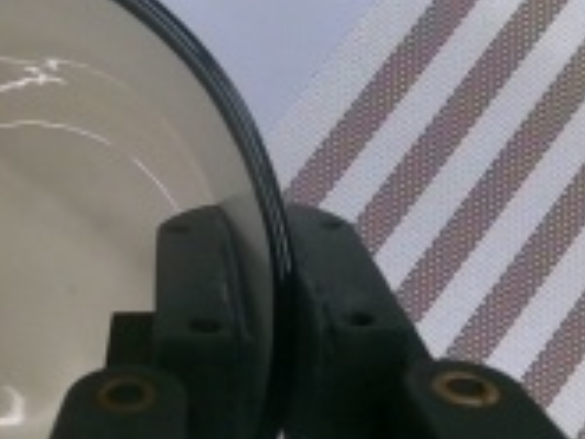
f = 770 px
If I'm looking through this camera, how far away is pixel (203, 398)? Tell me briefly. It's roughly 7cm from the lens.
Quick sanity check: pixel (288, 302) more than 4cm out from the camera? Answer yes or no. Yes.
Find which of pixel (583, 348) and pixel (210, 408) lies farther from the camera. Tell me briefly. Looks like pixel (583, 348).
How far is pixel (452, 281) from me, looking through this camera? Tell me briefly. Somewhere near 24cm.
